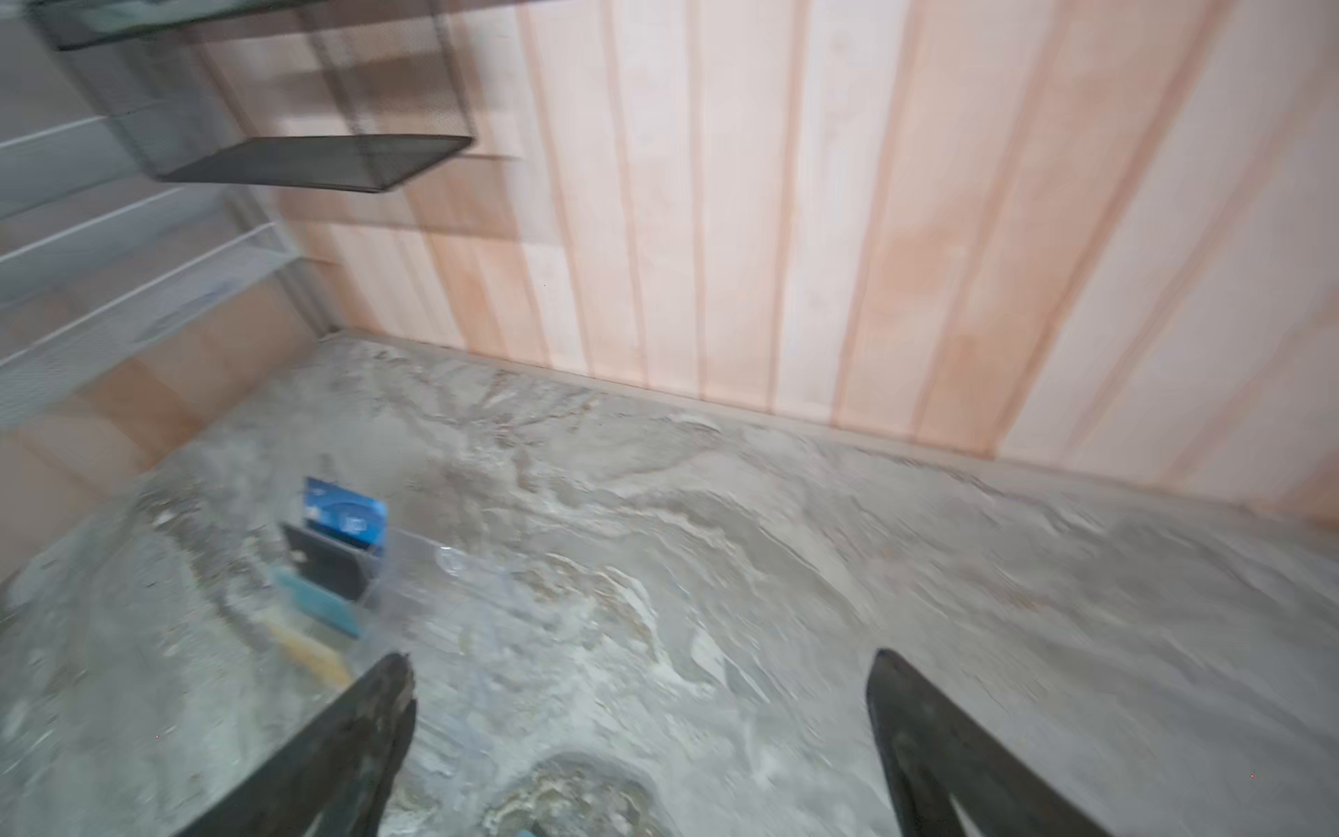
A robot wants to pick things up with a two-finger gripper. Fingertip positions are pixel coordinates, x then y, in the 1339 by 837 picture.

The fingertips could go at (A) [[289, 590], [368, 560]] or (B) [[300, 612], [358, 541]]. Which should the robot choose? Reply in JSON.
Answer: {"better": "B", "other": "finger_hits_object"}

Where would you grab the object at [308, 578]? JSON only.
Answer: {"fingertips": [[299, 615], [357, 539]]}

